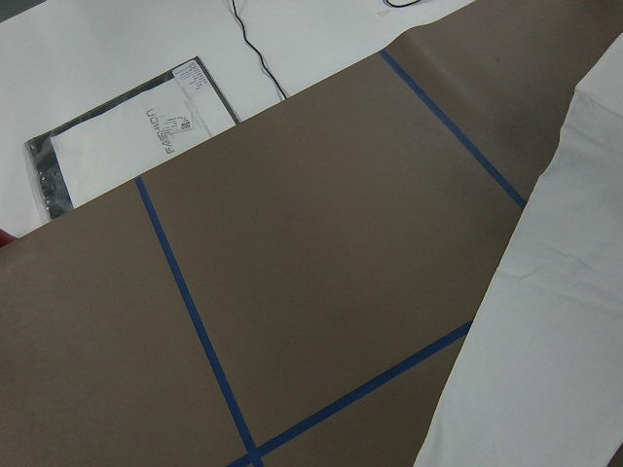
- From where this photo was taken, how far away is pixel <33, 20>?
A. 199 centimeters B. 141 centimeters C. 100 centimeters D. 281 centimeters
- C.
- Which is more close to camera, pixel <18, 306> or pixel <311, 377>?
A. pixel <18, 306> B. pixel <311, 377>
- B.
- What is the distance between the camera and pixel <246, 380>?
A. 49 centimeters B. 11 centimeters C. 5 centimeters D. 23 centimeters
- A.
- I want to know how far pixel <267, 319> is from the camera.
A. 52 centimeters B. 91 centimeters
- A.
